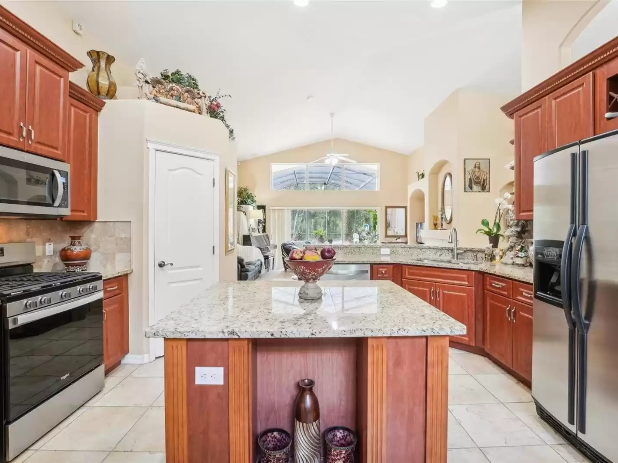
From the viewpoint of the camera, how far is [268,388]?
1610 mm

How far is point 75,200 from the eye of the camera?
2.72m

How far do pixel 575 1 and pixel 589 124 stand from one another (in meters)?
1.26

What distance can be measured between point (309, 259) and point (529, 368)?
6.89 ft

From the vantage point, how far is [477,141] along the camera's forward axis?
5138 millimetres

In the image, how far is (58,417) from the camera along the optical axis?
204cm

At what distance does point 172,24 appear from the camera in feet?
10.4

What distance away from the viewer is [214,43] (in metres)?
3.53

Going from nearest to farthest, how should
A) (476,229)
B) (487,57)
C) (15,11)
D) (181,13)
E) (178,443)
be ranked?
(178,443) < (15,11) < (181,13) < (487,57) < (476,229)

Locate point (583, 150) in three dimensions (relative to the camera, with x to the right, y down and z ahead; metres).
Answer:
(1.46, -0.43, 1.68)

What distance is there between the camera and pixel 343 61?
4.35 meters

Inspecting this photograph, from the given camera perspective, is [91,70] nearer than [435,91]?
Yes

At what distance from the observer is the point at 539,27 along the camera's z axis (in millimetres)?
2897

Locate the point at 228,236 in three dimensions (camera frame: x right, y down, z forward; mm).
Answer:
(-1028, 59, 4075)

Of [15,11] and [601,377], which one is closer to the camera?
[601,377]

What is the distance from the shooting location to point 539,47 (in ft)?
9.48

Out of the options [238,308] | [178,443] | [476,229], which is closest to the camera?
[178,443]

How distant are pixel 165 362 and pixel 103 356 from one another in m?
1.71

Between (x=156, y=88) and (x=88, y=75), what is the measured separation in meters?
0.63

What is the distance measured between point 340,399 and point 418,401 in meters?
0.45

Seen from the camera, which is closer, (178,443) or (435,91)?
(178,443)

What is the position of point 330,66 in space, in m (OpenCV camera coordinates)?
(0.30, -2.32, 4.45)

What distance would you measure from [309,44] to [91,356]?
384 cm
